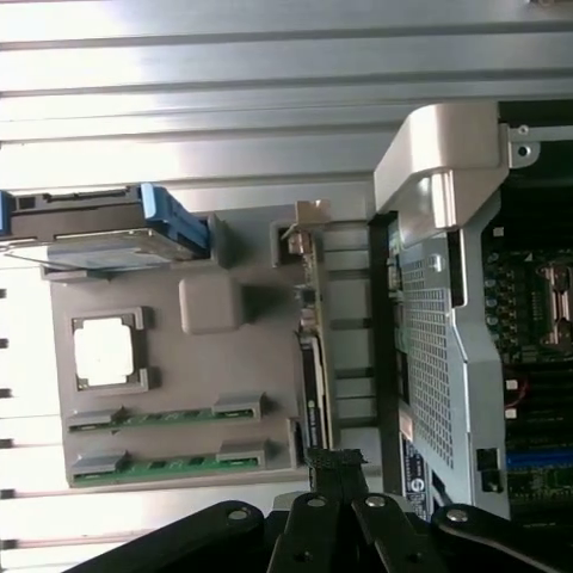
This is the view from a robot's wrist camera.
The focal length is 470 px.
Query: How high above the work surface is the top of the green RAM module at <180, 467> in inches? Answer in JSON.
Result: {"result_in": 1.1}
